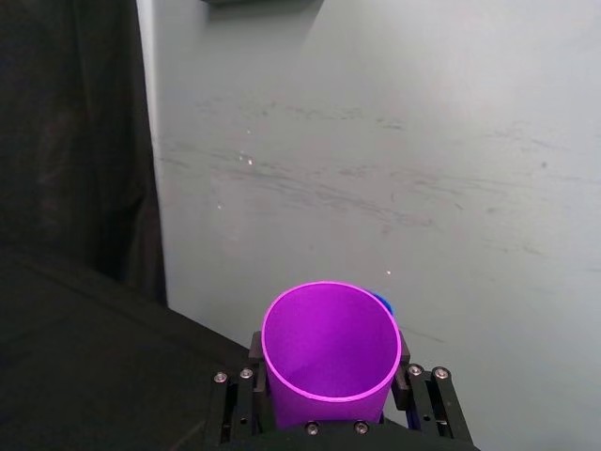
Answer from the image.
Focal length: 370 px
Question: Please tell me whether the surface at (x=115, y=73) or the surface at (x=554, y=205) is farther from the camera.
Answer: The surface at (x=115, y=73)

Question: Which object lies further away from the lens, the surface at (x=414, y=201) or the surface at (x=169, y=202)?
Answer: The surface at (x=169, y=202)

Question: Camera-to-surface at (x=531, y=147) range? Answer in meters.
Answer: 0.48 m

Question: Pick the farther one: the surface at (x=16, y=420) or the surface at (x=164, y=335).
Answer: The surface at (x=164, y=335)

